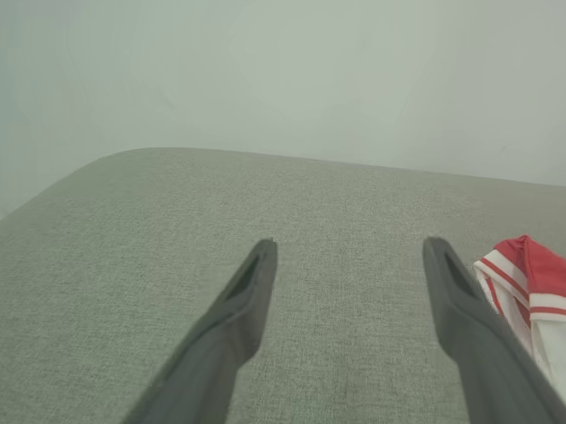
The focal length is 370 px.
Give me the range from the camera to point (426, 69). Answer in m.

Approximately 0.547 m.

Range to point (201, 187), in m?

Maybe 0.391 m.

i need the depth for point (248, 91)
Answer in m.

The camera is 0.610 m from point (248, 91).

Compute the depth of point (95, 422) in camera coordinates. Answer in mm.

It's 187 mm away.

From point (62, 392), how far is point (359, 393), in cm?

Straight line: 15.7 cm.

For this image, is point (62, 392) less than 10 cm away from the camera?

no

